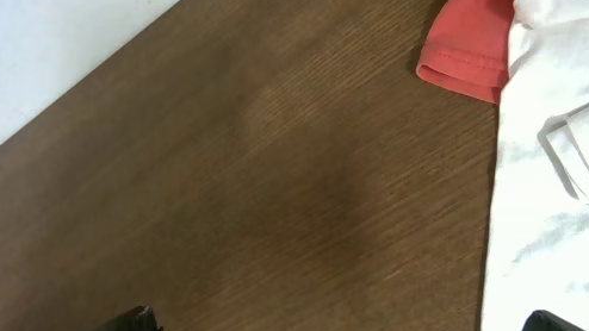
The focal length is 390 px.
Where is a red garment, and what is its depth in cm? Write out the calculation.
Pixel: (464, 56)
Endpoints: (435, 19), (507, 38)
Span in pixels = sqrt((507 - 435)**2 + (38 - 19)**2) = 74 px
Real span ~ 3.8 cm
Depth = focal length * real span / span in pixels = 390 * 3.8 / 74 = 20.0 cm
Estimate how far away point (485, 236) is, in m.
0.192
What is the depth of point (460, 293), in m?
0.191
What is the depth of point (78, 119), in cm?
31.0
